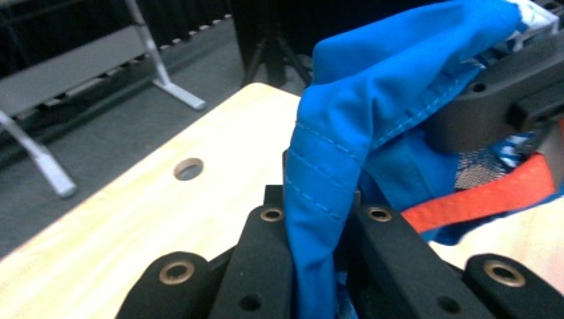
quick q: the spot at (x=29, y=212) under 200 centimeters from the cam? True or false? True.
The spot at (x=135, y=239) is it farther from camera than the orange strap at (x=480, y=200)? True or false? True.
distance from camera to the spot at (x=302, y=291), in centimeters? Roughly 6.4 centimeters.
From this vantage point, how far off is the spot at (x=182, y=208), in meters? Somewhere near 0.413 meters.
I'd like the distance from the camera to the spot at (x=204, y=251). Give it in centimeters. The camera is 36.2 centimeters from the spot at (x=204, y=251).
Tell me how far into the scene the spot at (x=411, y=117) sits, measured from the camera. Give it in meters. The camera is 0.075 meters from the spot at (x=411, y=117).
